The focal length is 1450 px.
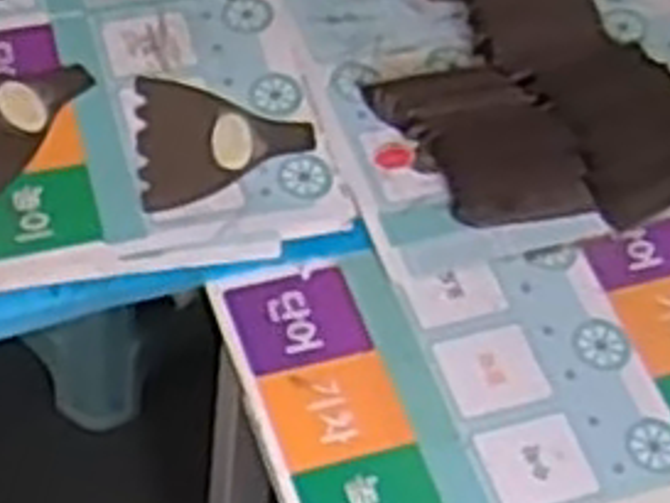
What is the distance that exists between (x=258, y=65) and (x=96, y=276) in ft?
0.71

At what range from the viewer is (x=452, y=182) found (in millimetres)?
1040

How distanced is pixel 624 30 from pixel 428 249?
0.849ft

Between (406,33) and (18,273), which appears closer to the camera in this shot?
(18,273)

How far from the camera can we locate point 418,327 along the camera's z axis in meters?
0.98

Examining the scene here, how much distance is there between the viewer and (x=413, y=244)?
1.01 metres

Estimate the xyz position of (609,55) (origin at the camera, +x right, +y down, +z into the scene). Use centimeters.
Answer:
(20.5, -14.7, 109.4)

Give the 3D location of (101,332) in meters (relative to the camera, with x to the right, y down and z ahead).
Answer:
(-0.265, 0.092, 1.643)

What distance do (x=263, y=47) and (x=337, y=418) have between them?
1.011 ft

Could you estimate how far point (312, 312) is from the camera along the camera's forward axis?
3.187 ft

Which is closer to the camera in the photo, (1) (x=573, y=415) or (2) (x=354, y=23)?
(1) (x=573, y=415)

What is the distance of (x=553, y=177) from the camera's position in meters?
1.04

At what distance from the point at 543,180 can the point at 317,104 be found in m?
0.17

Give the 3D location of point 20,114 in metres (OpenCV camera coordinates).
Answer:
(-0.226, -0.099, 1.033)

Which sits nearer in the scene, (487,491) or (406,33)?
(487,491)

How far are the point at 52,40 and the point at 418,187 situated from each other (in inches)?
11.62

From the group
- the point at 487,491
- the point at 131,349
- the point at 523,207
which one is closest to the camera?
the point at 487,491

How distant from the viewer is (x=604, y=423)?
0.96 meters

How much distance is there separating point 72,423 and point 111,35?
703 mm

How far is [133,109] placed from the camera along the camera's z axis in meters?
1.04

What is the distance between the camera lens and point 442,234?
40.07 inches

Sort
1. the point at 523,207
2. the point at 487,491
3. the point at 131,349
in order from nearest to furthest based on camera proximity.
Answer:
the point at 487,491
the point at 523,207
the point at 131,349

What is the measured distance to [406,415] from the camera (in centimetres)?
94.3
